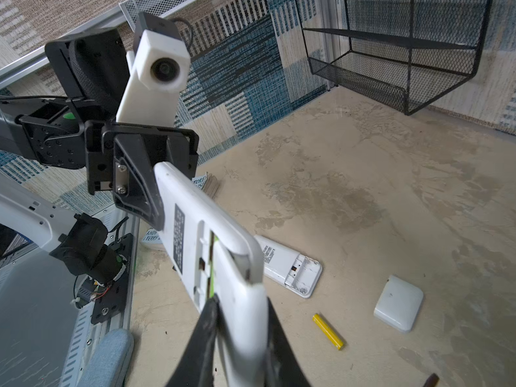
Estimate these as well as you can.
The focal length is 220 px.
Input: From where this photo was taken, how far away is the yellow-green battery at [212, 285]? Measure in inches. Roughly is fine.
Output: 4 in
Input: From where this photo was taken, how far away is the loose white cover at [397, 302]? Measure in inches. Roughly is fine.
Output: 10 in
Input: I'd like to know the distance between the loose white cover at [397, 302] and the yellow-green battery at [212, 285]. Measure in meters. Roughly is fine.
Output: 0.28 m
